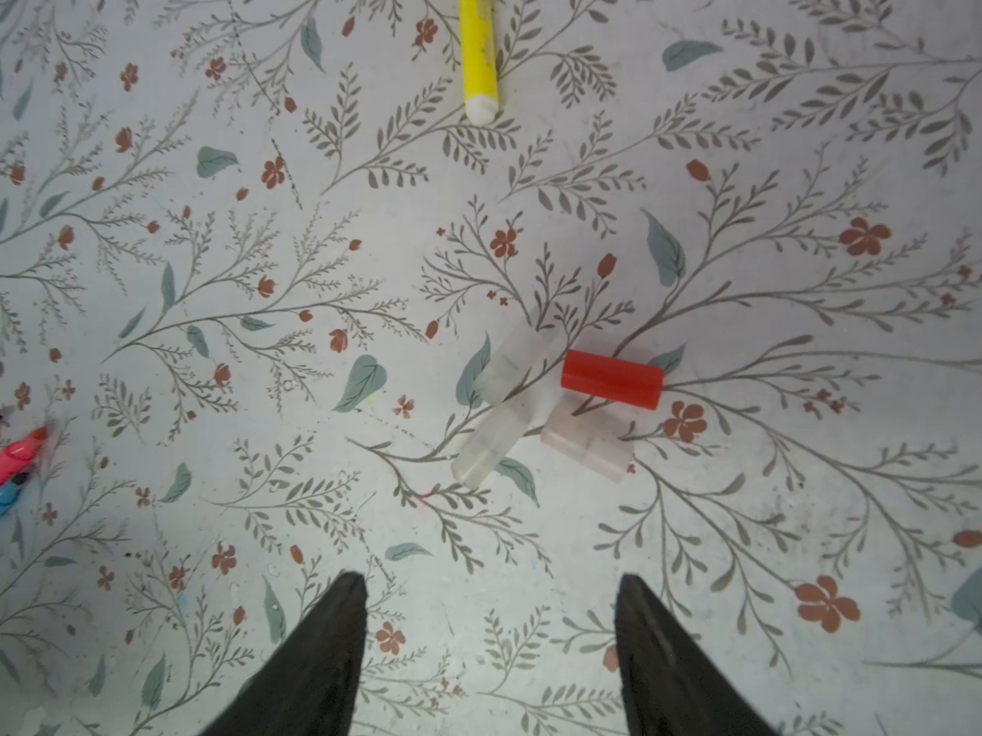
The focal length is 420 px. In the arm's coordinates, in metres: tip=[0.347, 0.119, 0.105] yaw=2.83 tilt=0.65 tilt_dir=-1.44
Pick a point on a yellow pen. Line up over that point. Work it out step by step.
Yellow pen: at (483, 37)
Spot straight below the gripper: (550, 507)
Error right in the picture ≈ -0.023 m
Error up in the picture ≈ 0.199 m
Picture right, in the arm's axes = (cos(yaw), sin(yaw)) = (cos(2.83), sin(2.83)) = (-0.952, 0.307)
Picture up, in the arm's axes = (-sin(yaw), cos(yaw)) = (-0.307, -0.952)
Move = error right · picture right + error up · picture up = -0.023 · (-0.952, 0.307) + 0.199 · (-0.307, -0.952) = (-0.039, -0.197) m
Target = tip + move = (0.347, 0.119) + (-0.039, -0.197) = (0.308, -0.078) m
Length of the move = √((-0.039)² + (-0.197)²) = 0.201 m
Lined up before the move (within 0.02 m)? 0.201 ≥ 0.02, so no
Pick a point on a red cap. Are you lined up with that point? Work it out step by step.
Red cap: at (607, 377)
Spot straight below the gripper: (550, 507)
Error right in the picture ≈ 0.026 m
Error up in the picture ≈ 0.052 m
Picture right, in the arm's axes = (cos(yaw), sin(yaw)) = (cos(2.83), sin(2.83)) = (-0.952, 0.307)
Picture up, in the arm's axes = (-sin(yaw), cos(yaw)) = (-0.307, -0.952)
Move = error right · picture right + error up · picture up = 0.026 · (-0.952, 0.307) + 0.052 · (-0.307, -0.952) = (-0.041, -0.042) m
Target = tip + move = (0.347, 0.119) + (-0.041, -0.042) = (0.306, 0.077) m
Length of the move = √((-0.041)² + (-0.042)²) = 0.059 m
Lined up (within 0.02 m)? 0.059 ≥ 0.02, so no
